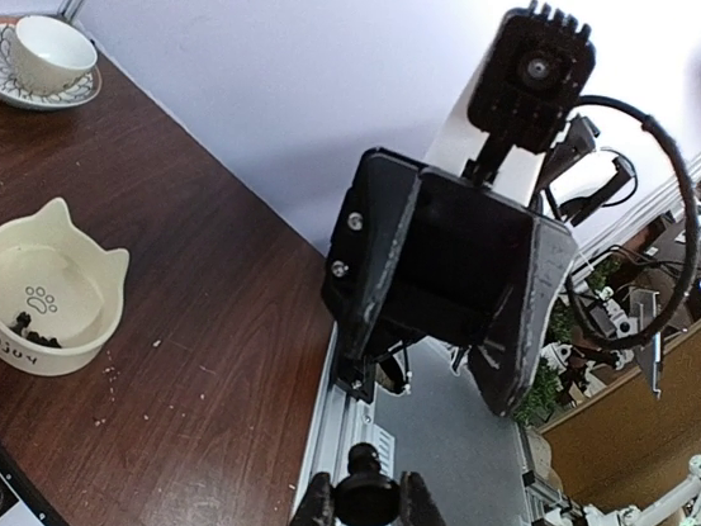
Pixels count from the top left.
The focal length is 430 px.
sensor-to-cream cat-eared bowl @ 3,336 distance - 0.221 m
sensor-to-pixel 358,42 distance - 0.603 m
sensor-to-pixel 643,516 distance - 0.674 m
